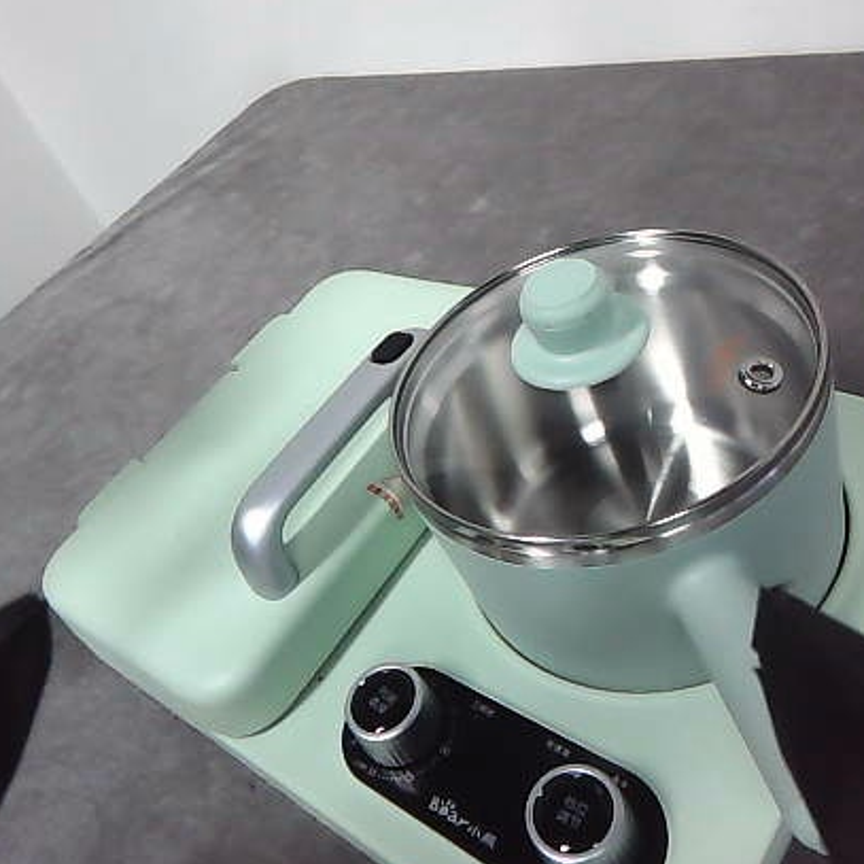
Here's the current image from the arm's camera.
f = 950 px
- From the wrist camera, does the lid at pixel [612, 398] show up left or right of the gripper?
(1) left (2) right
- 2
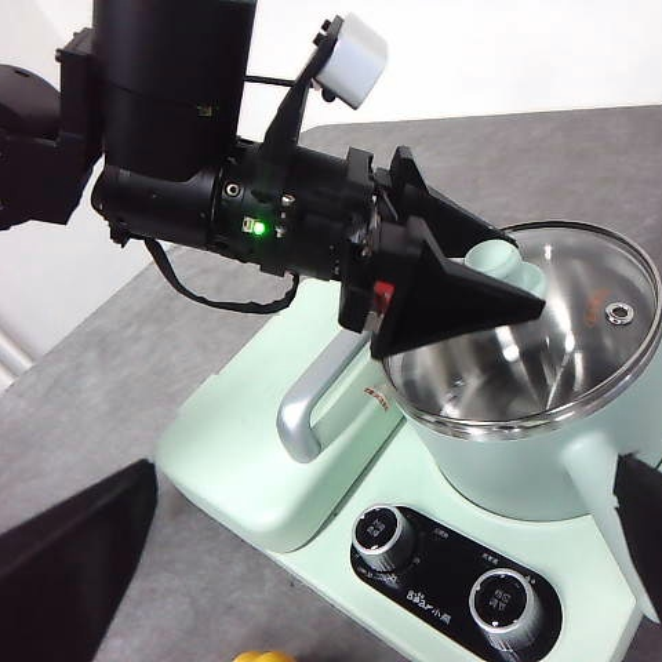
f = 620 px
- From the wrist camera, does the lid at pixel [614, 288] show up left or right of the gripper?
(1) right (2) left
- 1
